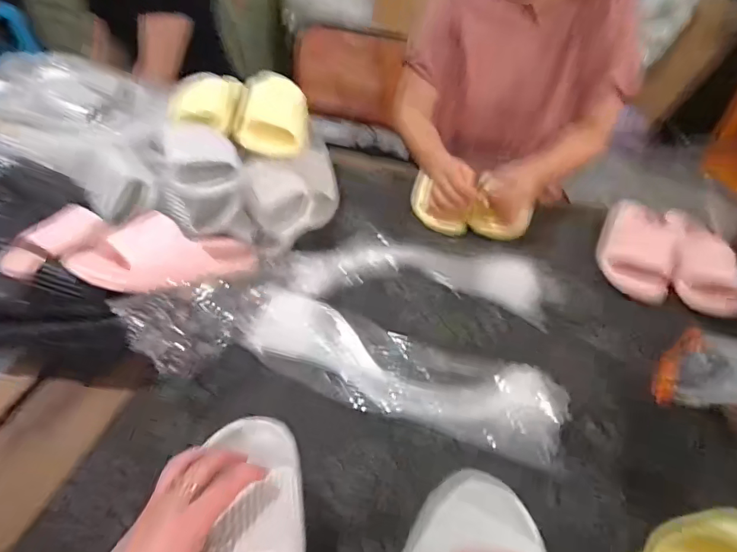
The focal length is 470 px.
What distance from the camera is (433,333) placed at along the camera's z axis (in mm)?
693

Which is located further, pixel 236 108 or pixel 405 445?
pixel 236 108

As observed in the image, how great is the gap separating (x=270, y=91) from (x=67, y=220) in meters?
0.409

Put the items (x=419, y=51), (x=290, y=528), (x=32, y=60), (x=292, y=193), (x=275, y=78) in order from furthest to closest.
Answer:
(x=32, y=60) > (x=419, y=51) > (x=275, y=78) > (x=292, y=193) > (x=290, y=528)

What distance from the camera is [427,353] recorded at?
2.112 feet

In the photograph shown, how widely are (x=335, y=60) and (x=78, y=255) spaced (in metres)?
1.817

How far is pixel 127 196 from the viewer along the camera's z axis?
70.8 cm

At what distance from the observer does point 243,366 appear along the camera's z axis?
1.973 ft

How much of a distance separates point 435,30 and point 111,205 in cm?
72.3

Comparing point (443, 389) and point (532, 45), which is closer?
point (443, 389)

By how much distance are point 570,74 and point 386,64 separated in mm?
1338

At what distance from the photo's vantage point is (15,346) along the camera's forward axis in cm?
59.3

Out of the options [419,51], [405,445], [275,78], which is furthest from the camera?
[419,51]

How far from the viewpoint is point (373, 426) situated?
57.6 cm

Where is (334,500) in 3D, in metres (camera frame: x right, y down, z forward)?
(-0.036, 0.242, 0.505)

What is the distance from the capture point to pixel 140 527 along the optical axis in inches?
14.16

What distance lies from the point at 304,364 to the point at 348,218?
1.105 feet

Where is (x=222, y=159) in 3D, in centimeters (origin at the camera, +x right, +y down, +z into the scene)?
(-21.6, -17.1, 69.0)

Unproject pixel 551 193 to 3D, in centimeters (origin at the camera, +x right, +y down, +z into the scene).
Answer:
(40.8, -18.5, 104.8)

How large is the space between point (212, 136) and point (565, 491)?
0.659 metres

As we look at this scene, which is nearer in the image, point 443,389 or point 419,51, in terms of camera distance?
point 443,389

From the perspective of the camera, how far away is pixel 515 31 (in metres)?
0.925

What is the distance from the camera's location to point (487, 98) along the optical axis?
3.339 ft
